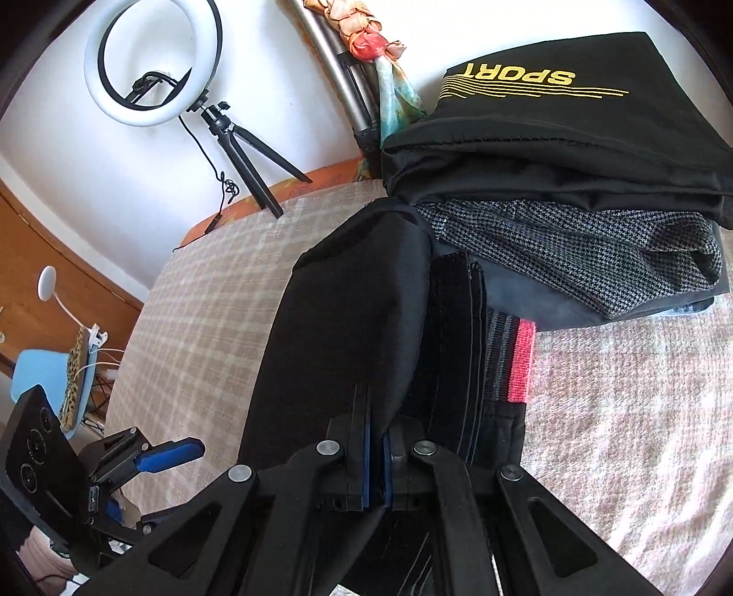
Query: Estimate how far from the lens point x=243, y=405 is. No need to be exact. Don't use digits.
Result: ten inches
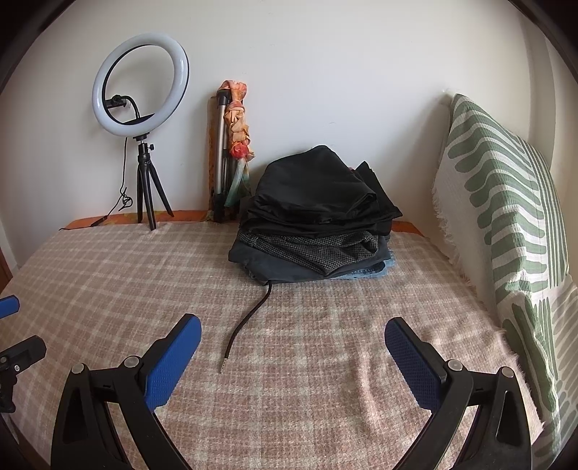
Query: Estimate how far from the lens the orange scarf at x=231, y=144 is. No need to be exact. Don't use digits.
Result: seventeen inches
